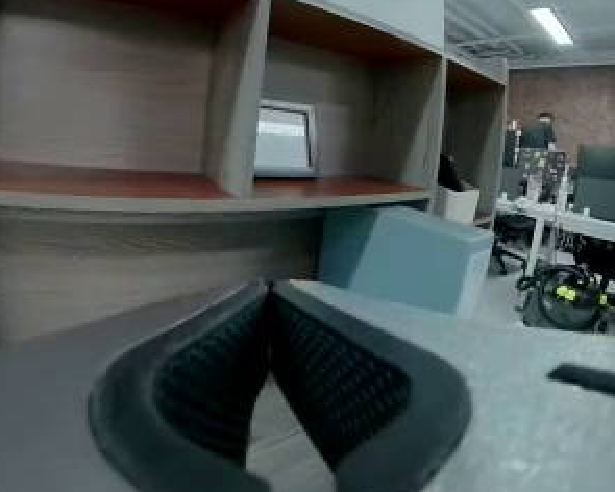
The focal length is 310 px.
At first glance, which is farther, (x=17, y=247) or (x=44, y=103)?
(x=17, y=247)

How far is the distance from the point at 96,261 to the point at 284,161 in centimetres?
27.4

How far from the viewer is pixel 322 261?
20.77 inches

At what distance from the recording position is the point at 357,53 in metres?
0.42

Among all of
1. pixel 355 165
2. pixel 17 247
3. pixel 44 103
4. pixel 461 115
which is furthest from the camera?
pixel 461 115

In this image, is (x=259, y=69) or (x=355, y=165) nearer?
(x=259, y=69)

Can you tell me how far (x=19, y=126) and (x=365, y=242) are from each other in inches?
17.76

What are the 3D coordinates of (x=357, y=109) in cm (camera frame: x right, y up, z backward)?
(8.9, 22.2, -49.0)

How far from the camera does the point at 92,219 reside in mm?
321

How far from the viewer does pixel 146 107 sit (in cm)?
30.8

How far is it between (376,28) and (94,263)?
0.45 metres

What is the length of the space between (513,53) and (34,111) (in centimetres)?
555.5

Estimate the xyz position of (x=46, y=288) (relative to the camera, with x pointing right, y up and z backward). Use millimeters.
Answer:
(-306, -75, -321)

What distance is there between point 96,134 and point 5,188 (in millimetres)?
140

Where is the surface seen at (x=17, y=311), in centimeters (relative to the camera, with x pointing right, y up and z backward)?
(-34.2, -11.0, -30.9)

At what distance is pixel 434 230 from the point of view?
358 millimetres

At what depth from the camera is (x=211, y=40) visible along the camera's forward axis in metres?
0.32

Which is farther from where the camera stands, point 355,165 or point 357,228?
point 355,165

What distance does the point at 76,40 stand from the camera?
0.756 feet

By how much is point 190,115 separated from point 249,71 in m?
0.13

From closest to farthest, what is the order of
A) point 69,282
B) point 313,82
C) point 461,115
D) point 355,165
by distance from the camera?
point 69,282
point 313,82
point 355,165
point 461,115

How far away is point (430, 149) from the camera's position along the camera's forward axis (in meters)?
0.45

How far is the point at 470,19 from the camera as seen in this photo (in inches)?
117.68
